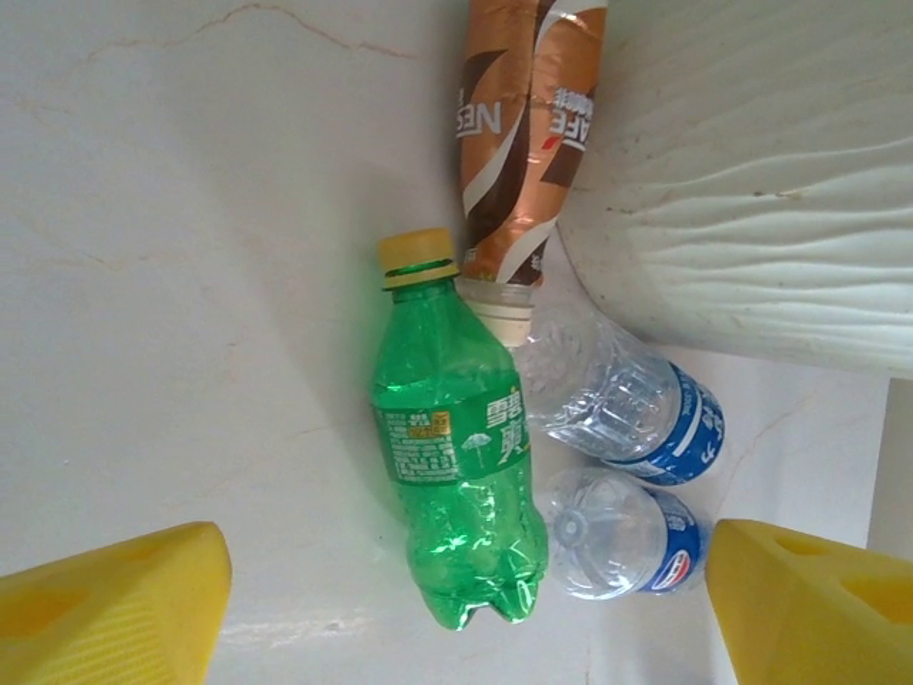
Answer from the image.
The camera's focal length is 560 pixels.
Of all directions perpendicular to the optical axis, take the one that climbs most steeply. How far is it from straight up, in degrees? Around 55°.
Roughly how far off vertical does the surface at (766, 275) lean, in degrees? Around 3°.
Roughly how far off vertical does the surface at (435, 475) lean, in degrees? Around 39°.
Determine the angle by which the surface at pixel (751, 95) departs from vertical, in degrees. Around 4°.
